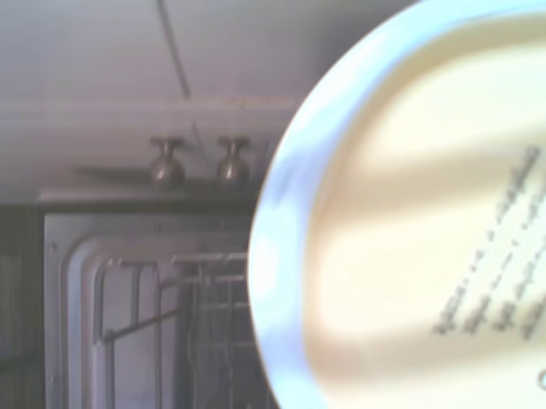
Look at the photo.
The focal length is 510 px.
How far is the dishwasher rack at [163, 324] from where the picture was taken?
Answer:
About 49.5 centimetres.
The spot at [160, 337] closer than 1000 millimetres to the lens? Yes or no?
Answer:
Yes
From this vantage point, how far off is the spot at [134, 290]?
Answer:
49.2 centimetres.
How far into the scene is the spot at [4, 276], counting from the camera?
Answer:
Roughly 83.1 centimetres.
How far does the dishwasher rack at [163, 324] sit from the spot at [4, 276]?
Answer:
Close to 47.2 centimetres.
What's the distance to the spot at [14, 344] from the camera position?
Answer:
Depth: 82.9 centimetres.
